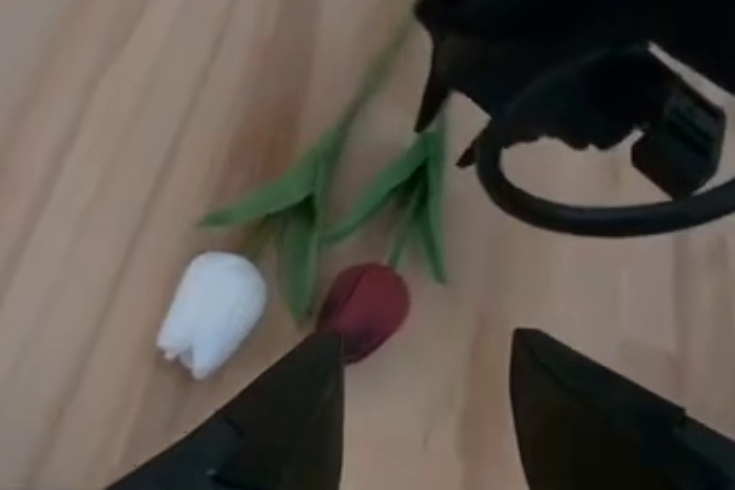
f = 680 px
A list of the two items meant to run from left to right was accidentally written right to left. Which item heads that mistaken list, the white tulip located at (214, 313) or the maroon tulip located at (363, 313)?
The maroon tulip
Which direction should the white tulip located at (214, 313) be nudged, left or right, to bring it sideways toward the maroon tulip located at (363, 313) in the picture?
Right
